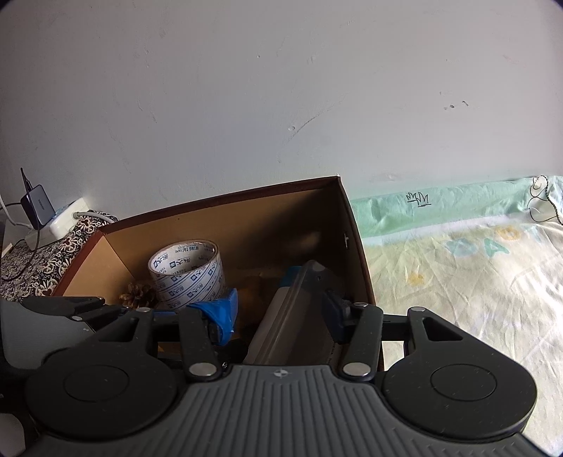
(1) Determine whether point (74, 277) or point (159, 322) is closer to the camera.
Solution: point (159, 322)
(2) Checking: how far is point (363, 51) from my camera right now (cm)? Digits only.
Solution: 23.1
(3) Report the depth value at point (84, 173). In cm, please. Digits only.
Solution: 34.1
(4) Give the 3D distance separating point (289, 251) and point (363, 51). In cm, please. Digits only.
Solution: 25.0
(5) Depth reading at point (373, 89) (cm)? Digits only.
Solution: 25.5
